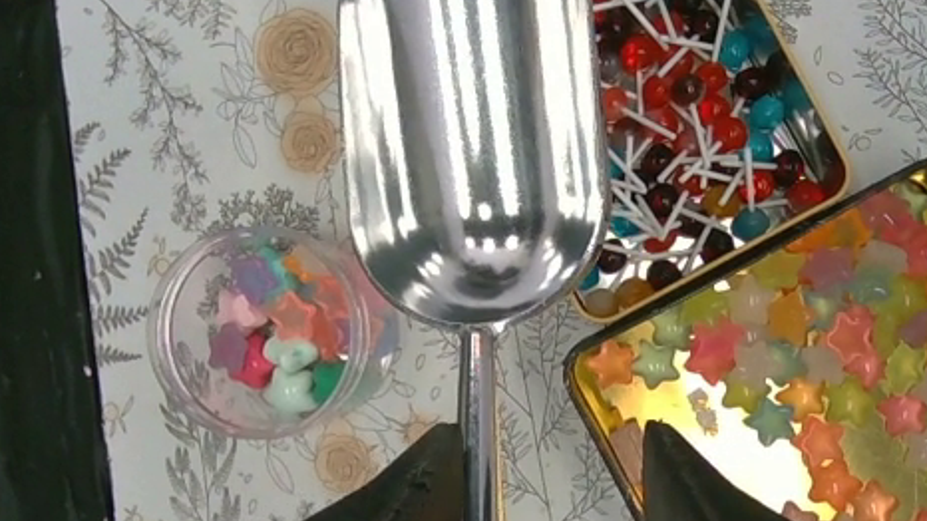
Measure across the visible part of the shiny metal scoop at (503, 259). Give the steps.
Actual span ≈ 5.0 cm
Edge pixels: (364, 266), (592, 256)
Span in the image = √((592 − 364)² + (266 − 256)²) = 228 px
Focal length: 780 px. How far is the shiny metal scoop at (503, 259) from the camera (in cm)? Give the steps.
Depth = focal length × actual span / span in the image = 780 × 5.0 / 228 = 17.1 cm
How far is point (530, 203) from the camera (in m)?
0.168
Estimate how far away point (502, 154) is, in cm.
16.6
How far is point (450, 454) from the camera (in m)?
0.126
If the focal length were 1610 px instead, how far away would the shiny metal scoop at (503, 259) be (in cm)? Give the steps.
Depth = focal length × actual span / span in the image = 1610 × 5.0 / 228 = 35.3 cm
